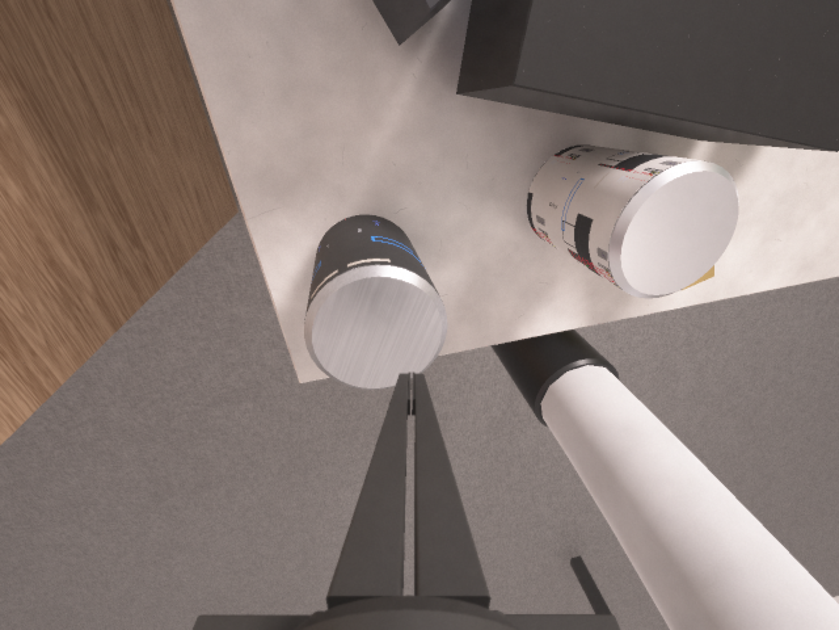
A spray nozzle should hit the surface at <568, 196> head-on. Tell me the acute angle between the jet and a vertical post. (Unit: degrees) 90
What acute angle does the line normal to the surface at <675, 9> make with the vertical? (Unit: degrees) 0
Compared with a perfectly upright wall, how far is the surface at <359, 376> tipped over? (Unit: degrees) 90
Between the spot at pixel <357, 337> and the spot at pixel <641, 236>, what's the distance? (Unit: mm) 154
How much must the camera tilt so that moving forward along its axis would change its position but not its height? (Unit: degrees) 60
